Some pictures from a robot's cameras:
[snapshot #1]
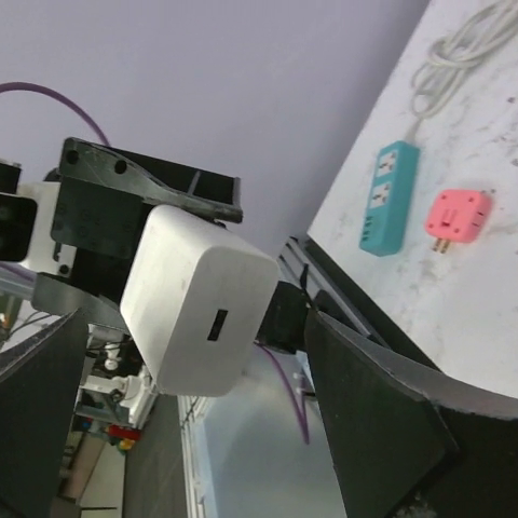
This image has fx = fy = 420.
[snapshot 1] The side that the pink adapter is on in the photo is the right.
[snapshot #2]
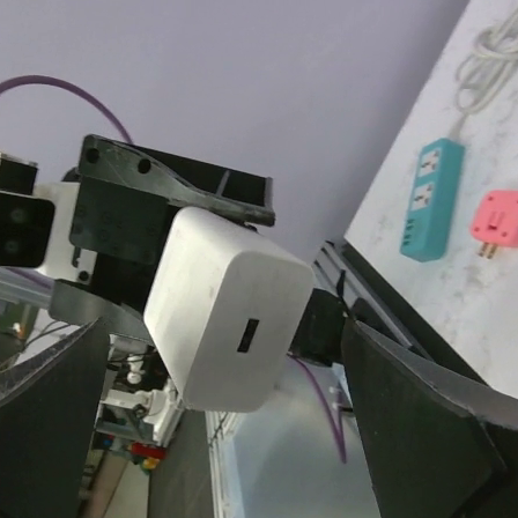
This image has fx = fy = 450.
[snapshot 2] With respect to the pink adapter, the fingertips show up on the left side of the frame.
